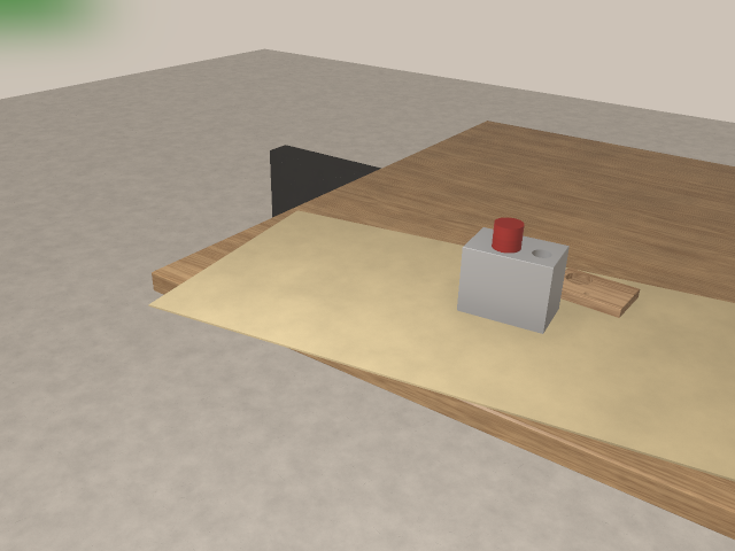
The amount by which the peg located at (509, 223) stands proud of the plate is 28 millimetres.
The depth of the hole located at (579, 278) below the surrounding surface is 8 millimetres.
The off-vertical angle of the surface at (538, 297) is 0 deg.
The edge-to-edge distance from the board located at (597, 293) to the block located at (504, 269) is 23 millimetres.
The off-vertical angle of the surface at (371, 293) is 90 deg.
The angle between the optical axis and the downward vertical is 63 deg.
